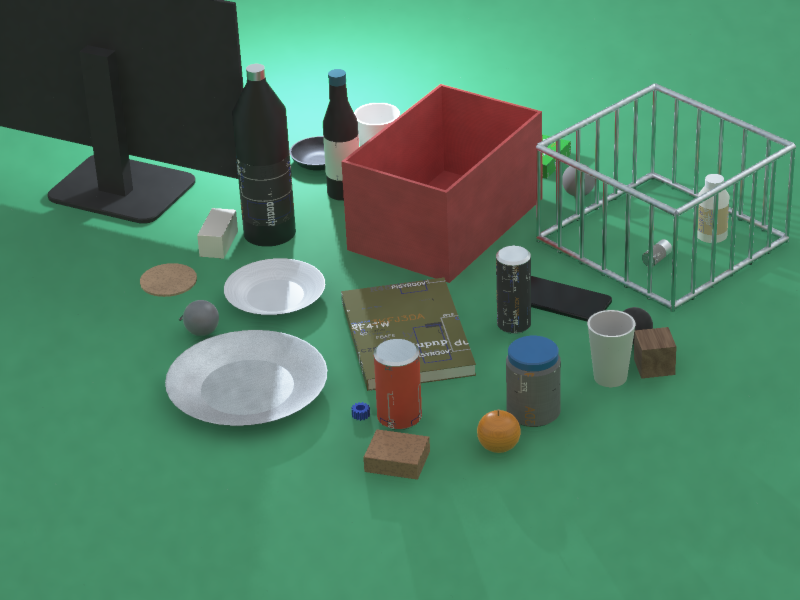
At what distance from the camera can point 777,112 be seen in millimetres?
3853

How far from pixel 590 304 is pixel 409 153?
0.46 m

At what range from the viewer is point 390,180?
3.39 meters

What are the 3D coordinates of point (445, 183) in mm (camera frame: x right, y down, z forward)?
(79, -202, 3686)

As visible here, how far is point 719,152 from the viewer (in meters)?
3.52

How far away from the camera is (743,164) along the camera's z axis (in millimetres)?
3492

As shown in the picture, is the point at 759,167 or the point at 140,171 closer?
the point at 759,167

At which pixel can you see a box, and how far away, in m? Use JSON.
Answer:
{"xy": [217, 233], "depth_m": 3.504}

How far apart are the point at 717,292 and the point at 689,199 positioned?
28.5 centimetres

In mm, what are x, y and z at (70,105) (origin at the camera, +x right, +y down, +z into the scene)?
(-567, -334, 3661)

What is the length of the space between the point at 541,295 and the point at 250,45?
3.465 ft

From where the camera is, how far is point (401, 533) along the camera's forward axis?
2.92 m

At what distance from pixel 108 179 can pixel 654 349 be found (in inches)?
41.56

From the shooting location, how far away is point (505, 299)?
3270mm

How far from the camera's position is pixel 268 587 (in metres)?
2.84

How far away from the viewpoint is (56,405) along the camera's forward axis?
3.20 metres

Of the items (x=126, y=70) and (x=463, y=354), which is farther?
(x=126, y=70)

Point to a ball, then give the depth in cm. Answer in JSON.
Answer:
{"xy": [200, 318], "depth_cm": 329.8}

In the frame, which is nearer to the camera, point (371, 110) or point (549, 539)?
point (549, 539)
